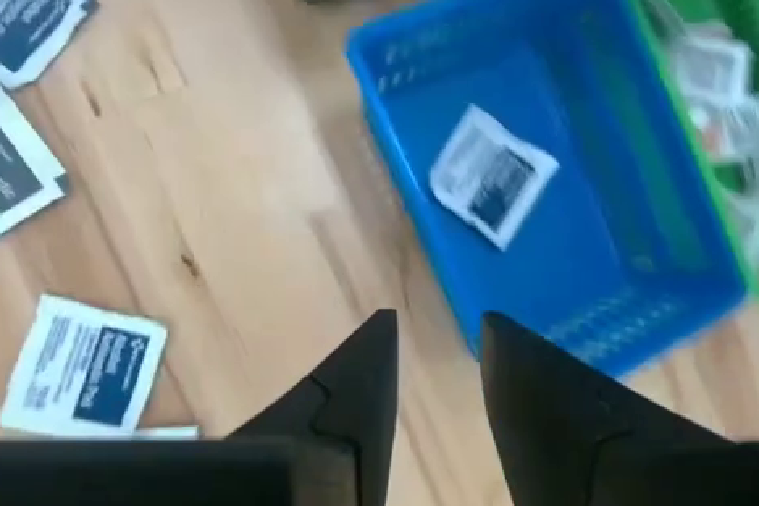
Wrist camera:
Seen from the wrist camera, the blue plastic bin near (612, 277) is offset from the fingertips by 9.7 cm right.
Moving straight along its axis, the tool tip reaches the level of the blue plastic bin near (612, 277) after 13.6 cm.
Depth-wise, along the approach, the white packet near (13, 181) lies in front of the fingers by 10.0 cm.
Lining my fingers up with the white packet near (13, 181) takes a sideways move of 15.6 cm left.
